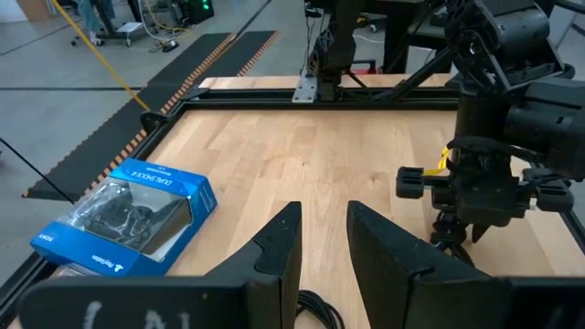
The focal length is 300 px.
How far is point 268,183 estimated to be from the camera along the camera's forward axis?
0.53 meters

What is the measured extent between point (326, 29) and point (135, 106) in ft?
8.76

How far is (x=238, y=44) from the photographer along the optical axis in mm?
3727

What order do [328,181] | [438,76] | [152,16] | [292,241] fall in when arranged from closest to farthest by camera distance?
1. [292,241]
2. [328,181]
3. [438,76]
4. [152,16]

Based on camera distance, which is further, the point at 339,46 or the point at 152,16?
the point at 152,16

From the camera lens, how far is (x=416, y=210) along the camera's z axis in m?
0.45

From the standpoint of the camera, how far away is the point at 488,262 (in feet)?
1.23

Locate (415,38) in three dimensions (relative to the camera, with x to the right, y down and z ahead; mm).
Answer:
(353, -376, 861)

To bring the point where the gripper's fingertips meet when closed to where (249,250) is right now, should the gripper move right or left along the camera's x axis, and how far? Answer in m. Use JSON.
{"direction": "left", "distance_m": 0.021}

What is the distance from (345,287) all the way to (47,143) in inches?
116.46

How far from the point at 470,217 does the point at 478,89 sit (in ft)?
0.42

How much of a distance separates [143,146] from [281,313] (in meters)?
0.66

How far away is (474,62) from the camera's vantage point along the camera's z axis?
274mm

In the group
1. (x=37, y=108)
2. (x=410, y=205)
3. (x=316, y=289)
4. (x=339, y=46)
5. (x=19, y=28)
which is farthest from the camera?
(x=19, y=28)

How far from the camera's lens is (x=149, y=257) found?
38.6cm

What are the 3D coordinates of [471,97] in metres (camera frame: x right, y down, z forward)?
(0.176, -0.070, 0.294)

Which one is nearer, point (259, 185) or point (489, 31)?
point (489, 31)

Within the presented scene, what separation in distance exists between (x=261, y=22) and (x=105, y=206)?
14.580 ft

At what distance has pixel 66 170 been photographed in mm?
2094

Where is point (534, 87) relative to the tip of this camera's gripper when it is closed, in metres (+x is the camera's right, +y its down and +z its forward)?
(0.198, -0.089, 0.145)

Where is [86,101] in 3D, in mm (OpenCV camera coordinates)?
(-2086, -653, 2930)

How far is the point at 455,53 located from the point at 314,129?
1.210ft

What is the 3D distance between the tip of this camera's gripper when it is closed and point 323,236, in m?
0.34

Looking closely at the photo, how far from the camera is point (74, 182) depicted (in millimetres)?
1984

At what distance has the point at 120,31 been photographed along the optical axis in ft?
13.79

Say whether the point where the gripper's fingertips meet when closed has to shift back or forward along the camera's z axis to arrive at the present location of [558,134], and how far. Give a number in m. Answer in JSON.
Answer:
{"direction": "forward", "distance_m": 0.124}

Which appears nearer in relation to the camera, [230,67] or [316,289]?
[316,289]
